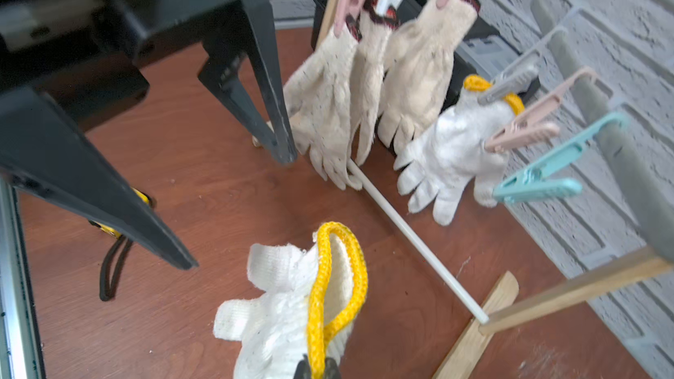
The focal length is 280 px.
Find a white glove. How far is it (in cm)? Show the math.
Pixel: (446, 157)
Edges: (435, 220), (470, 91)
Span in pixels = √((470 - 435)² + (220 - 91)²) = 134 px
Real span ≈ 18.3 cm
Depth = focal length · real span / span in pixels = 280 · 18.3 / 134 = 38.2 cm
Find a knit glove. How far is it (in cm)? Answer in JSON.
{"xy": [421, 45], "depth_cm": 35.5}
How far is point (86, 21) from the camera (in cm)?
10.2
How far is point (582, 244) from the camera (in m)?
0.473
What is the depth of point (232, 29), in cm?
14.0
